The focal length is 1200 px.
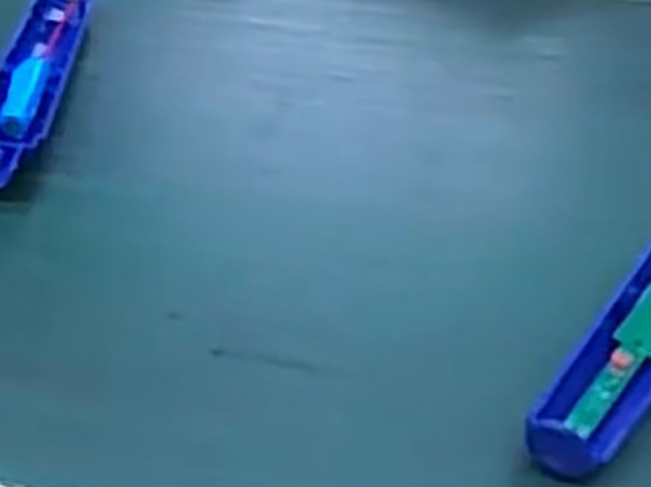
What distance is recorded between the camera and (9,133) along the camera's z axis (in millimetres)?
570

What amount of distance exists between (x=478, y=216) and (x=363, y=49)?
150mm

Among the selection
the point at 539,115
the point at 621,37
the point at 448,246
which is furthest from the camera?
the point at 621,37

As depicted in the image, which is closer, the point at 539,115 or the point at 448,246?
the point at 448,246

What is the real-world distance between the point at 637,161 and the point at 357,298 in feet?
0.586

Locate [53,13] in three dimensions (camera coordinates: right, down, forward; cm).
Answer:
(-15.0, -12.8, 65.2)

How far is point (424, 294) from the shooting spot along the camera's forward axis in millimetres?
535

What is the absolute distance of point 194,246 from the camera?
1.768ft

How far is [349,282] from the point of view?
0.535 meters

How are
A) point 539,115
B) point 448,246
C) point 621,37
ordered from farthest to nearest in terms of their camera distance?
point 621,37 → point 539,115 → point 448,246

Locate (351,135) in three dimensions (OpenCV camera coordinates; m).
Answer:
(0.012, -0.054, 0.621)

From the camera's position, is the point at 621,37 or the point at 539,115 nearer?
the point at 539,115

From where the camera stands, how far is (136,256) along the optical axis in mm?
531

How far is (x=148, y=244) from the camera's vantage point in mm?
537

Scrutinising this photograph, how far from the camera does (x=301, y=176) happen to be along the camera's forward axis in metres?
0.587

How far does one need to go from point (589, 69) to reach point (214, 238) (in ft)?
0.855

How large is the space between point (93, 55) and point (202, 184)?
129mm

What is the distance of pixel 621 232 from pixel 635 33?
0.190 metres

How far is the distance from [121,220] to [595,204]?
22.2 cm

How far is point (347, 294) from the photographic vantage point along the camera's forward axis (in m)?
0.531

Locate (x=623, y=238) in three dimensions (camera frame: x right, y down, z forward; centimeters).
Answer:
(13.2, -0.1, 57.5)

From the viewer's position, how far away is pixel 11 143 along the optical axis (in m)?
0.552
